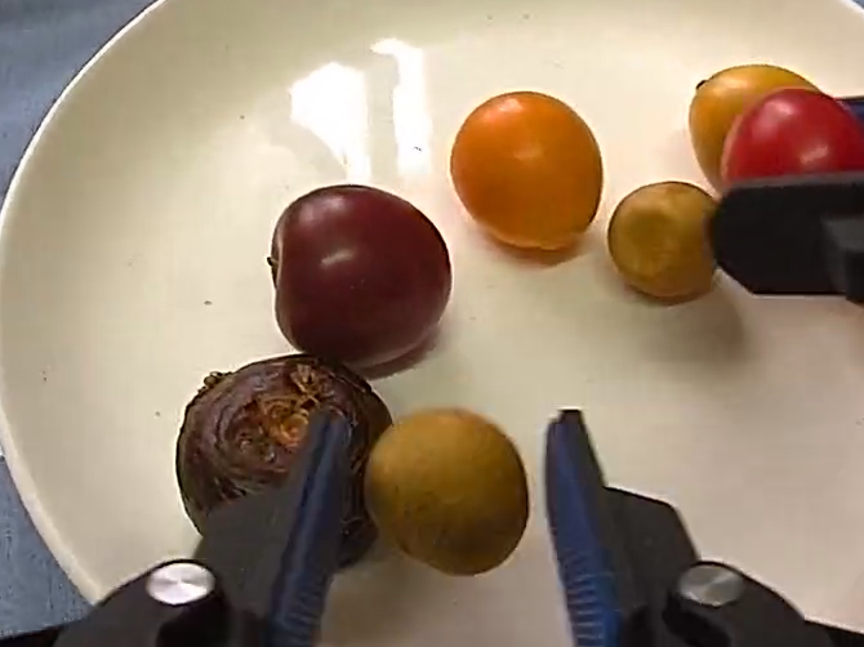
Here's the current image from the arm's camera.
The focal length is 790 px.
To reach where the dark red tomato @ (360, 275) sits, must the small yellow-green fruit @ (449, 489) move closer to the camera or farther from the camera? Farther
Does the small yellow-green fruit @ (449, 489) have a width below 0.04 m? Yes
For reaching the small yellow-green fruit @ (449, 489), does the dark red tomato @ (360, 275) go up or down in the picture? Down
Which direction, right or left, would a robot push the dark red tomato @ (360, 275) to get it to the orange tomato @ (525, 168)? Right
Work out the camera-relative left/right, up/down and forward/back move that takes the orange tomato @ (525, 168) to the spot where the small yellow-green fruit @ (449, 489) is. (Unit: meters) Left: 0.018 m, down: 0.051 m and back: 0.072 m
